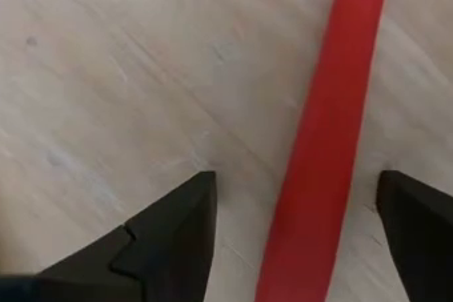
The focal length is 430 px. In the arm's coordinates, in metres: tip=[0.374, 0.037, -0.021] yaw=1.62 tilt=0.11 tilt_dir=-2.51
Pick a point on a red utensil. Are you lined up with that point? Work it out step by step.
Red utensil: at (300, 256)
Spot straight below the gripper: (297, 188)
Error right in the picture ≈ 0.001 m
Error up in the picture ≈ -0.012 m
Picture right, in the arm's axes = (cos(yaw), sin(yaw)) = (cos(1.62), sin(1.62)) = (-0.049, 0.999)
Picture up, in the arm's axes = (-sin(yaw), cos(yaw)) = (-0.999, -0.049)
Move = error right × picture right + error up × picture up = 0.001 × (-0.049, 0.999) + (-0.012) × (-0.999, -0.049) = (0.012, 0.002) m
Target = tip + move = (0.374, 0.037) + (0.012, 0.002) = (0.386, 0.039) m
Distance to move = √(0.012² + 0.002²) = 0.012 m
Lined up (within 0.02 m)? 0.012 < 0.02, so yes
